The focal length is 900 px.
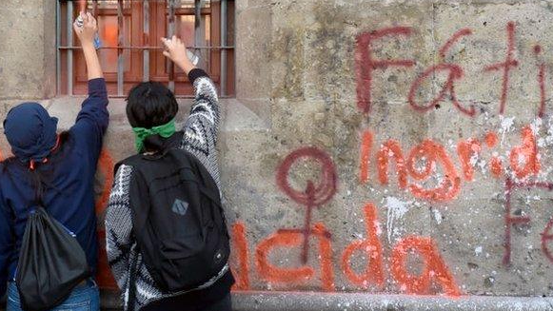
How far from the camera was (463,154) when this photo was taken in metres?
4.60

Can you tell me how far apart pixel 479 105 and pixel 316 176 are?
0.88m

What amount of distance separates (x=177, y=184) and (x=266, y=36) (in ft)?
3.89

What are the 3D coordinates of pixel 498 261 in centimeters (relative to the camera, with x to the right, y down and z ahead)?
(111, 53, 460)

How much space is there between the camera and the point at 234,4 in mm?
4960

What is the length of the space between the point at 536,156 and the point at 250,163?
1.43 m

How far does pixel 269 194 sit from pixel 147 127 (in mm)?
956

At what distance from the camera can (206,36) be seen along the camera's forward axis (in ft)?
16.4

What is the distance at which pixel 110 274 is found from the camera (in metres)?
4.74

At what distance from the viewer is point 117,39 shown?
16.5 ft

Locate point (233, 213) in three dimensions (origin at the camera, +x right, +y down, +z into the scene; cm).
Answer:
(-22, 30, 468)

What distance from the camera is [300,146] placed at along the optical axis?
183 inches

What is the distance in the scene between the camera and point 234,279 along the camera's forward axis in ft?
14.7

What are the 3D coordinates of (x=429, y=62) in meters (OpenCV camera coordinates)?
(0.77, -0.47, 4.60)

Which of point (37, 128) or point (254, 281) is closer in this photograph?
point (37, 128)

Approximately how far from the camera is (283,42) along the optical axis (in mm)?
4667

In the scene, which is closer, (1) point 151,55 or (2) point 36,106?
(2) point 36,106

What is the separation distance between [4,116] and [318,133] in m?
1.68

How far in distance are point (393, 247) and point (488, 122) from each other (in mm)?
787

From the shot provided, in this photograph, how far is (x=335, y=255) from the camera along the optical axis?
4647mm
